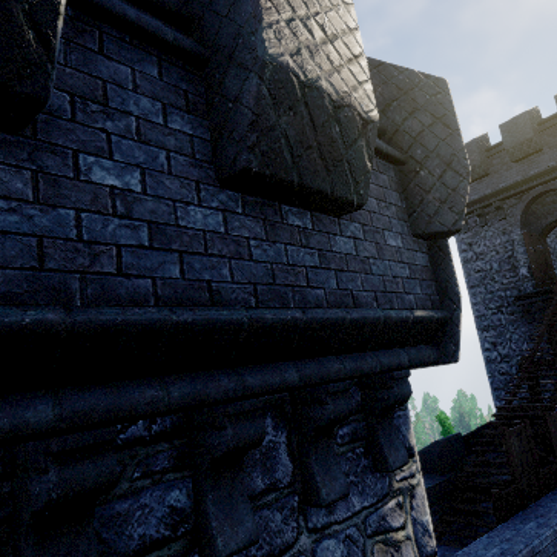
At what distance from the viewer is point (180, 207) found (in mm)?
2740

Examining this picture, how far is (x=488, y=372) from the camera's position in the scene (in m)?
23.7

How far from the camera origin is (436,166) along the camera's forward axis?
206 inches

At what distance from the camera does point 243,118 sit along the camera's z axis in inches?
113

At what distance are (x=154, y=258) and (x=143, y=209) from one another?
265mm

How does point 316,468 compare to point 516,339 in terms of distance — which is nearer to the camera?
point 316,468

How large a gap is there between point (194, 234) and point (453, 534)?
41.2ft

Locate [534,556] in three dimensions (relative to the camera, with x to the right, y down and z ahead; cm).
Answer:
(453, 489, 879)

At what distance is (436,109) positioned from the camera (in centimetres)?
537

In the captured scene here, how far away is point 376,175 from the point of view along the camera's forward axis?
4.77 meters

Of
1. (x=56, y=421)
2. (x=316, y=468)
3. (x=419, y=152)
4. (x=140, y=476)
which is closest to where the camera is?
(x=56, y=421)

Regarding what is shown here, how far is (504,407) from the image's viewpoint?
15.4 meters

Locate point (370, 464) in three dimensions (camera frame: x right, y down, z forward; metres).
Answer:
(0.81, 1.63, 4.39)

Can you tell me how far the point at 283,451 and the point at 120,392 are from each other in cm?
167

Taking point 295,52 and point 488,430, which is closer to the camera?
point 295,52

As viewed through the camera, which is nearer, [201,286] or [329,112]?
[201,286]

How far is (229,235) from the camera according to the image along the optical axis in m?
2.99

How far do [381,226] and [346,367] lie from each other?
1.52 metres

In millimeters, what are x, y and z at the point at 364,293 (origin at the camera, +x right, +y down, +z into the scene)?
(705, 116, 4043)

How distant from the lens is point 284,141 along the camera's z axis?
3.04 meters

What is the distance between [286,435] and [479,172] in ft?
73.2

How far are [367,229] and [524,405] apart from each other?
517 inches

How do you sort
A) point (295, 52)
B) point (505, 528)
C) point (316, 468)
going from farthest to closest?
point (505, 528) > point (316, 468) > point (295, 52)
